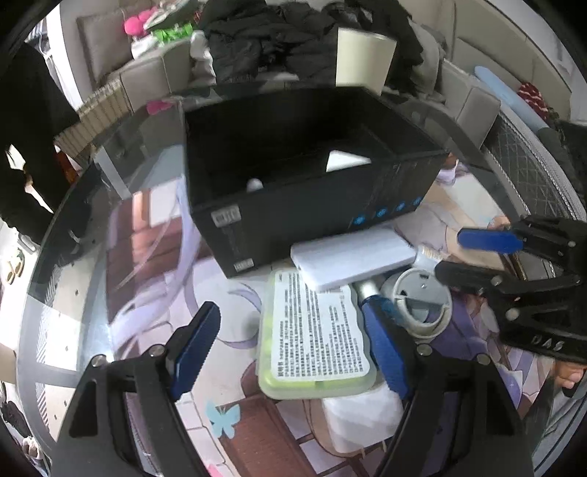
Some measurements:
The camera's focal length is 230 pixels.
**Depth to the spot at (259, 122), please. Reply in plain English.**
Estimated at 17.7 cm.

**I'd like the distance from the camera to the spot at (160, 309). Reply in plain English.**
Close to 13.7 cm.

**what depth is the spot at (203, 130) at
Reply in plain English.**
It's 15.9 cm away.

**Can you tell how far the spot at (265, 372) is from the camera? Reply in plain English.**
I'd say 8.6 cm.

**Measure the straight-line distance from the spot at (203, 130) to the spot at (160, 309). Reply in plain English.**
That's roughly 14.4 cm.

